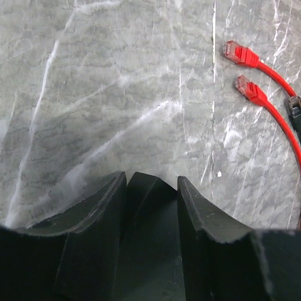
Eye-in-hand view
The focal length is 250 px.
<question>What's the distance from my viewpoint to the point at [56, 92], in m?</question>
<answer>0.132 meters</answer>
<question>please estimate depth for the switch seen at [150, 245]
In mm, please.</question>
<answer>142 millimeters</answer>
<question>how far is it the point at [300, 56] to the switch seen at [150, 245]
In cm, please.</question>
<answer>27.1 centimeters</answer>
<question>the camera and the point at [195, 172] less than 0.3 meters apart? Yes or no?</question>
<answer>Yes</answer>
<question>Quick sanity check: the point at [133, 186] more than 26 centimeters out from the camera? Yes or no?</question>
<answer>No</answer>
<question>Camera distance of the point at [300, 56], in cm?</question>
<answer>27.4 centimeters</answer>
